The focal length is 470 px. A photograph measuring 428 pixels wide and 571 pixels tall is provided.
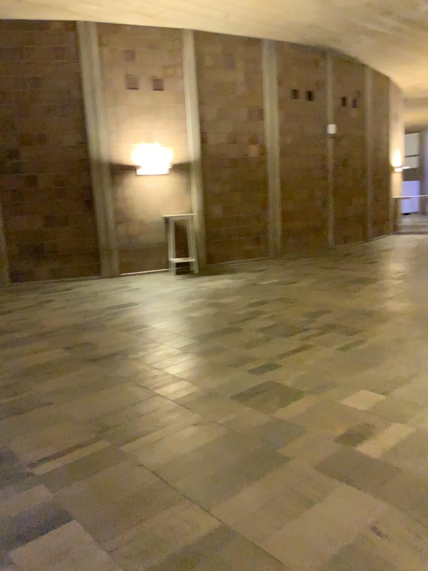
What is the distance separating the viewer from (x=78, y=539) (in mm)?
1987

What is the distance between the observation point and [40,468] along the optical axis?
254 centimetres

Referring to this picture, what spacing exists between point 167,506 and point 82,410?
1269 mm

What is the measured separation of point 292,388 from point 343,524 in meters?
1.46

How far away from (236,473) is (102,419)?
108cm

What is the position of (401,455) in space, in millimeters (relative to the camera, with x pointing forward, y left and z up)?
(2480, -984, -918)

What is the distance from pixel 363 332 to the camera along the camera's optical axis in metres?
4.66

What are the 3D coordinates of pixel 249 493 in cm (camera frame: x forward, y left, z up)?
(223, -17, -100)

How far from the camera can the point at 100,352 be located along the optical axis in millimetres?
4492

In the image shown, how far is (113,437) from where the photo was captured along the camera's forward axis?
2.84 m

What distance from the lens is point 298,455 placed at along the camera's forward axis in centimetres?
254

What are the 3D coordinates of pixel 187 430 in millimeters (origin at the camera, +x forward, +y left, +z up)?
(2875, 156, -916)

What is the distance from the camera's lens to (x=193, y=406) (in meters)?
3.21

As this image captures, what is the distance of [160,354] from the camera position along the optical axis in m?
4.32

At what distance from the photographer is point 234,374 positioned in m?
3.75

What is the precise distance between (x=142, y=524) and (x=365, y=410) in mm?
1602
